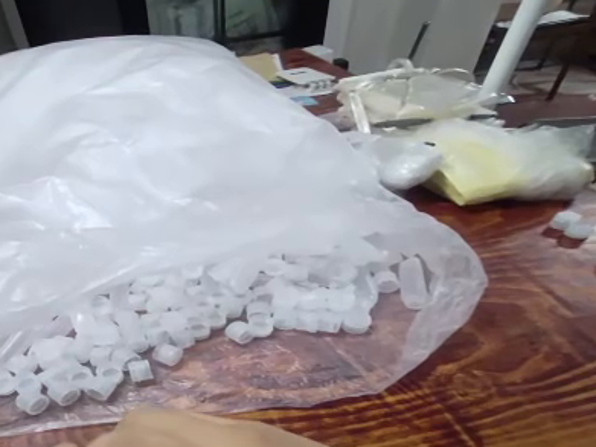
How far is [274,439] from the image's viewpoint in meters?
0.180

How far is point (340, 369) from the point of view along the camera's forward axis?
34.1 centimetres

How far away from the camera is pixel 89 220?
0.398 meters

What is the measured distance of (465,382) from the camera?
13.64 inches

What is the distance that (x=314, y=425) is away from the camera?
0.966 ft

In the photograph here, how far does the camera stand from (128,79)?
64.7 cm

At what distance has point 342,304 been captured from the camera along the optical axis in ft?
1.284

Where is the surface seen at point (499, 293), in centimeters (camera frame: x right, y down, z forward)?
(15.1, 7.8, 44.6)

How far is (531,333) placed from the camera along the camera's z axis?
1.314 ft

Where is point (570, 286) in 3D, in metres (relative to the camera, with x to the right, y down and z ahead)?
(0.202, 0.072, 0.462)

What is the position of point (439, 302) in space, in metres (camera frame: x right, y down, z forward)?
(0.094, 0.077, 0.382)

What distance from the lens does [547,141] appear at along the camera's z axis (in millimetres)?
577
